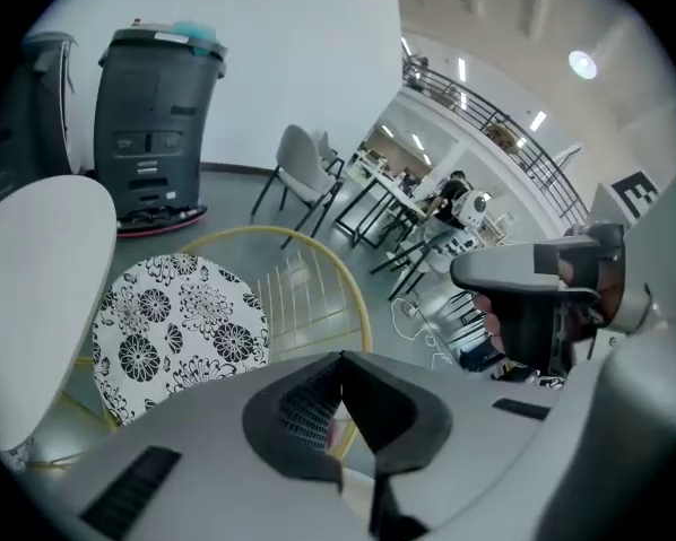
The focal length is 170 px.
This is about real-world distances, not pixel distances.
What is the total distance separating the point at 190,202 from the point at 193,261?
3.167 ft

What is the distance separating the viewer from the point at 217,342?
0.307m

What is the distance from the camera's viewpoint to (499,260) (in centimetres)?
9.4

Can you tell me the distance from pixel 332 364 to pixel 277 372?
1.32 inches

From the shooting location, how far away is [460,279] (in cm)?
10.6

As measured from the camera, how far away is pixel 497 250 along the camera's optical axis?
0.096 metres

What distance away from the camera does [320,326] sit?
1.029 m

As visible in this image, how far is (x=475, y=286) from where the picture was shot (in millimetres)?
101

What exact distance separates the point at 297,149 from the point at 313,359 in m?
1.188

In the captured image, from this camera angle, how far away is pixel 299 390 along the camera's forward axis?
6.8 centimetres

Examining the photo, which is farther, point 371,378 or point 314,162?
point 314,162

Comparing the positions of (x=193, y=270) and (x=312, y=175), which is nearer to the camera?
(x=193, y=270)

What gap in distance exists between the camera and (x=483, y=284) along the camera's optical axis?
97 millimetres

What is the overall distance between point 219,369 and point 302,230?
151.5 centimetres

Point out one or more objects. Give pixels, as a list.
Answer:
- cushion (178, 326)

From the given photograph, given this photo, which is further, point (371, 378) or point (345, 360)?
point (345, 360)

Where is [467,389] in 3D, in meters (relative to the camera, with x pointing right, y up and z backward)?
(0.054, -0.051, -0.054)

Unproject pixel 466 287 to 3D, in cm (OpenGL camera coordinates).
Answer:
(9.2, -1.3, -10.5)
